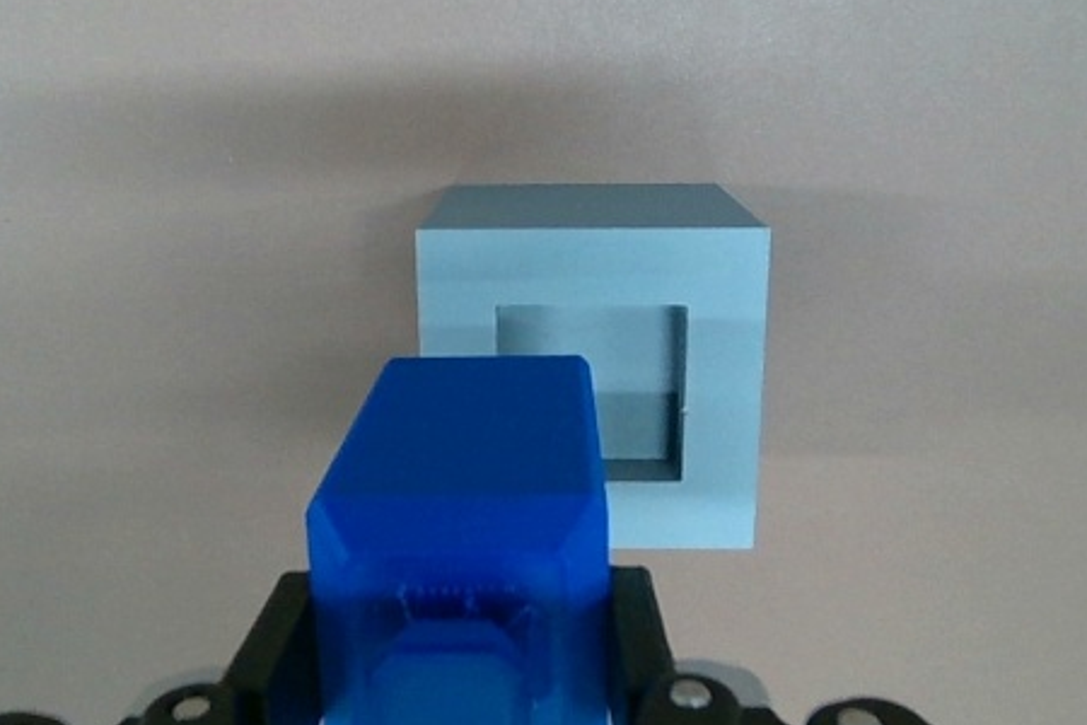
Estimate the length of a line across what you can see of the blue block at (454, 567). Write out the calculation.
True size ≈ 4.4 cm
Edge pixels: (312, 567), (607, 567)
Apparent size = 607 - 312 = 295 px
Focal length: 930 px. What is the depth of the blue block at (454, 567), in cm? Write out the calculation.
Distance from the camera = focal length * true size / apparent size = 930 * 4.4 / 295 = 13.9 cm
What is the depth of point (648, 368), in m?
0.255
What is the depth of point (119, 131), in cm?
31.1
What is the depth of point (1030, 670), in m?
0.351
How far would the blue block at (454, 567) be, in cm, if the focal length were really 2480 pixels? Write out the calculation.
Distance from the camera = focal length * true size / apparent size = 2480 * 4.4 / 295 = 37.0 cm
